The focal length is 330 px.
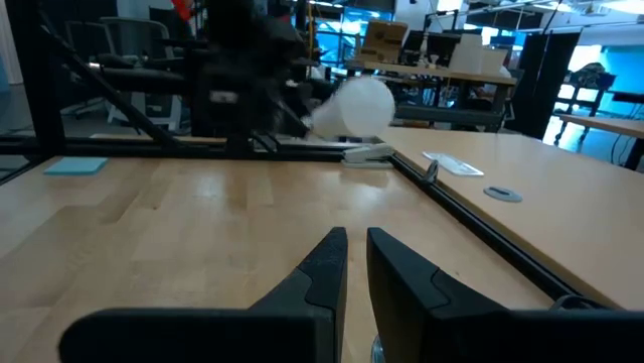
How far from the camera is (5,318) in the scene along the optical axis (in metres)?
0.275

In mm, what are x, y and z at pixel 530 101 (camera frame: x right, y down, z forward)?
(2289, -892, 3592)

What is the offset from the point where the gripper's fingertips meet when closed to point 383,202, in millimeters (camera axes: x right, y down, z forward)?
(92, 16, 457)

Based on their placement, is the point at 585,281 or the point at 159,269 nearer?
the point at 159,269

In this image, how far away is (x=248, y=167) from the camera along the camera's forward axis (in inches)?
26.12

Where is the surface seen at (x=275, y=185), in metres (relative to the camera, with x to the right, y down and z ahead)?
(-0.089, 0.006, 0.593)

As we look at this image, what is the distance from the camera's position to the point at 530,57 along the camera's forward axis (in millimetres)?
3597

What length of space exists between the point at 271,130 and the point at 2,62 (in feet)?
16.083

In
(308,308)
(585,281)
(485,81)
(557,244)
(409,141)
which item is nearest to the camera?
(308,308)

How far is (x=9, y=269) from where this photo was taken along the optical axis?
0.328m

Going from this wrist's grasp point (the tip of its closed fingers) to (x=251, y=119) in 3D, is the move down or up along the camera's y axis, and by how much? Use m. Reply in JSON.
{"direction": "up", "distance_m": 0.089}

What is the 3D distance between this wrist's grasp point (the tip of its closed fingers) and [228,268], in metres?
0.290

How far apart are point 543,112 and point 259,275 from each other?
13.553ft

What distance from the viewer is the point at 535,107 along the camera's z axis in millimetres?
3576

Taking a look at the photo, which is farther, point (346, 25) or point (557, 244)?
point (346, 25)

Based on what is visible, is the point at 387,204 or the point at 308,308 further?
the point at 387,204

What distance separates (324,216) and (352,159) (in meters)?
0.256

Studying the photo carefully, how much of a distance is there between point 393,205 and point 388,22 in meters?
2.017

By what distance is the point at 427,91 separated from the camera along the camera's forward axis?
10.526 ft

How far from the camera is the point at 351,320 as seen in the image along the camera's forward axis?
0.310m

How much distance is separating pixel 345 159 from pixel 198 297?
0.473 m

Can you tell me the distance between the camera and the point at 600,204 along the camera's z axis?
64.8 centimetres

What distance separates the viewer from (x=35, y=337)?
0.260m

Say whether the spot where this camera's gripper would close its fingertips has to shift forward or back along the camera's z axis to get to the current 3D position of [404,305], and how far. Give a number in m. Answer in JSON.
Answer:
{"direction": "back", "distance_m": 0.039}

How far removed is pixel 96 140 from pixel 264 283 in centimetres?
57.0

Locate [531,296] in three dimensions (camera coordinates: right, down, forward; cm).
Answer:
(23.4, 12.9, 36.5)

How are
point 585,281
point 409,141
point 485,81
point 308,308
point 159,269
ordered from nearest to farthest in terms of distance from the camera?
point 308,308 → point 159,269 → point 585,281 → point 409,141 → point 485,81
